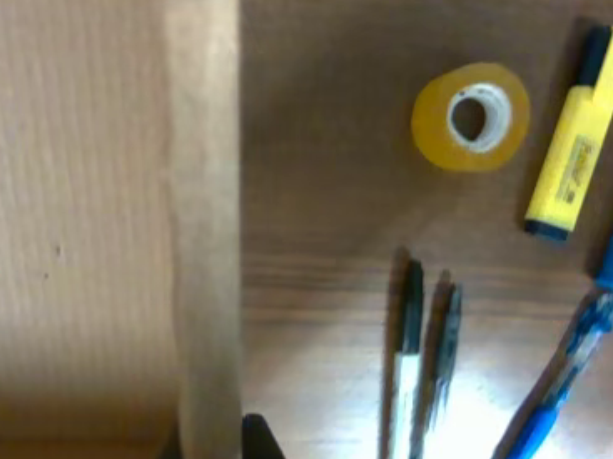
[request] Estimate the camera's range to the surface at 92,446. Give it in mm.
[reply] 158
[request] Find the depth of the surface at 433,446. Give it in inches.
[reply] 12.7
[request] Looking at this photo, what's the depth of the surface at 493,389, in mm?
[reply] 331
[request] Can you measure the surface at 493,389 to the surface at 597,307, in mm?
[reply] 76
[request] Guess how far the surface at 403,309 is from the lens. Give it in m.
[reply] 0.311
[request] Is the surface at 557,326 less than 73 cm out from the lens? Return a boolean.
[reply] true
